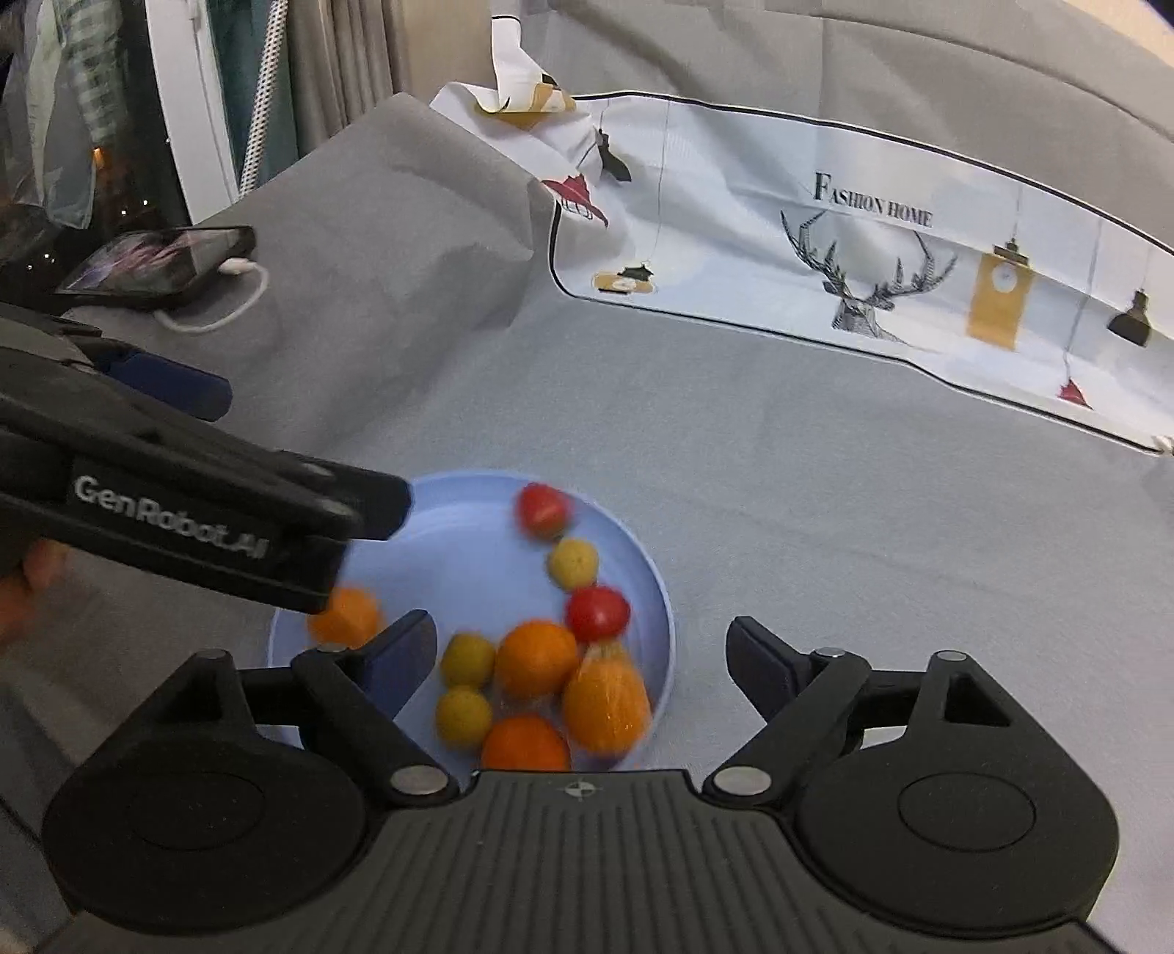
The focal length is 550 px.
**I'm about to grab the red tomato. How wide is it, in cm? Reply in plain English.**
Looks like 3.1 cm.

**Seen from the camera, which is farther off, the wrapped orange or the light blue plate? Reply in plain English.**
The light blue plate is deeper.

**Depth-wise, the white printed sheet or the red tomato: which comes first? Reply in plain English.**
The red tomato, I think.

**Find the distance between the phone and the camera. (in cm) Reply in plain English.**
22.5 cm.

